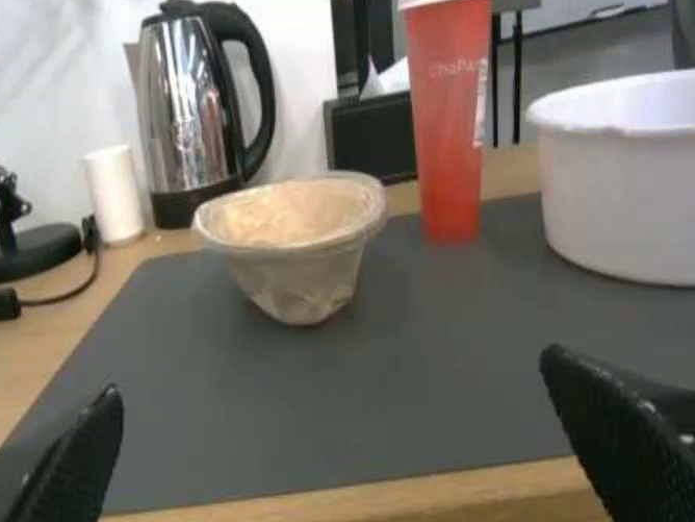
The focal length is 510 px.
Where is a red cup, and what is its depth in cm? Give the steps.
Pixel: (448, 31)
Opposite edges: (413, 115), (484, 115)
Size in pixels = 484 - 413 = 71 px
Real size ≈ 6.5 cm
Distance = focal length · real size / size in pixels = 510 · 6.5 / 71 = 46.7 cm
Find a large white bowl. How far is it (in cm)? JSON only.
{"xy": [663, 167], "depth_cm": 33.5}
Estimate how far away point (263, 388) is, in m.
0.352
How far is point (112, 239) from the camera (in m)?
0.744
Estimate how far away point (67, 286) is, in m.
0.622
